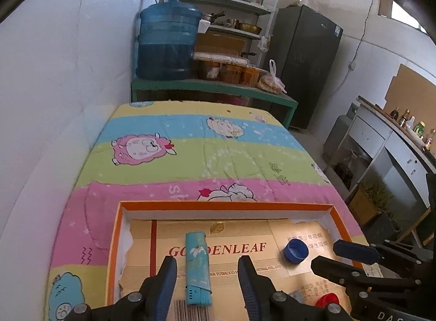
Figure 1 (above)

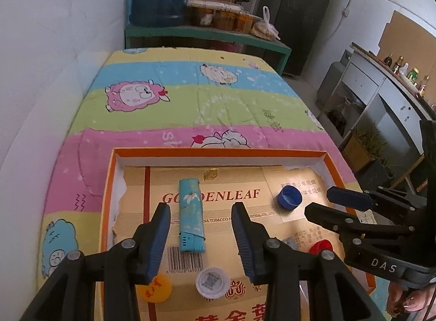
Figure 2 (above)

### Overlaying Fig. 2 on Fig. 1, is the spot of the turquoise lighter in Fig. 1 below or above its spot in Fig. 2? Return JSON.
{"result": "below"}

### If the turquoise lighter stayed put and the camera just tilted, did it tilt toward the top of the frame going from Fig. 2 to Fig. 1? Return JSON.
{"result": "yes"}

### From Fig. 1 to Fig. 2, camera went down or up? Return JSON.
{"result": "down"}

